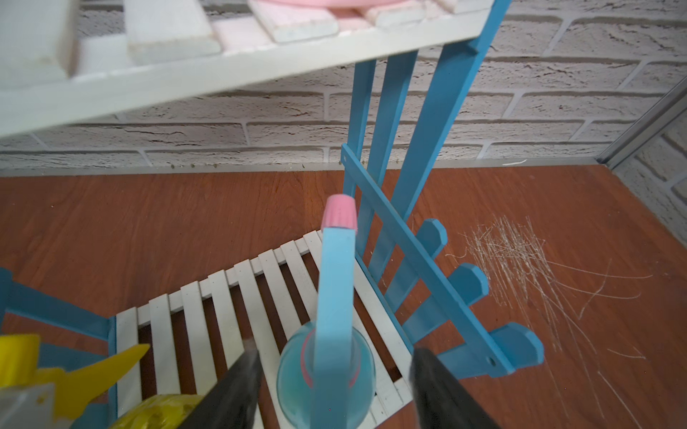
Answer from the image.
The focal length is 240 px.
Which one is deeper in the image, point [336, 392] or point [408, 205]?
point [408, 205]
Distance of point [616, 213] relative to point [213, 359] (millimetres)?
646
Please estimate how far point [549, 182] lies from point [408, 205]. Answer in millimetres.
423
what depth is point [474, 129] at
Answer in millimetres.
425
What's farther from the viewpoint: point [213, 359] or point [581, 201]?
point [581, 201]
